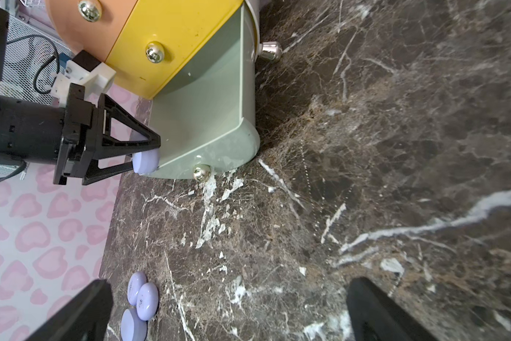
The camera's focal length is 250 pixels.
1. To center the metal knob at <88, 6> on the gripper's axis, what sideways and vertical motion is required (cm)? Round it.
Go 13 centimeters to the left and 10 centimeters up.
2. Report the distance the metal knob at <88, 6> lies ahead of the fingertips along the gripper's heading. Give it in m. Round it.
0.20 meters.
